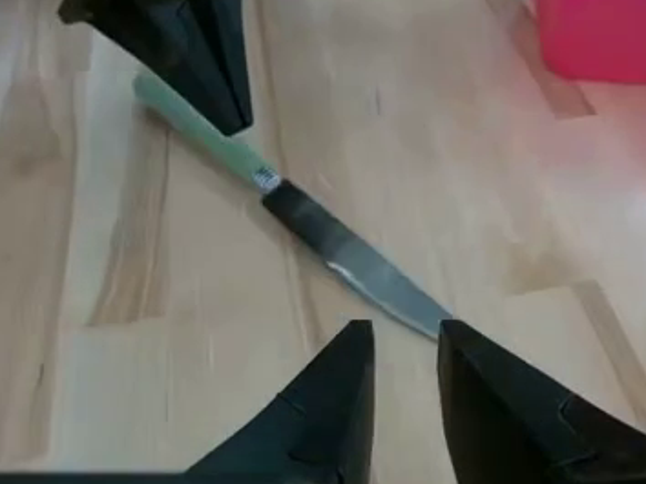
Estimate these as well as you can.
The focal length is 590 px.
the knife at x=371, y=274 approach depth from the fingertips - 0.13 m
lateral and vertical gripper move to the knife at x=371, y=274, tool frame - 0.01 m left, 0.04 m down
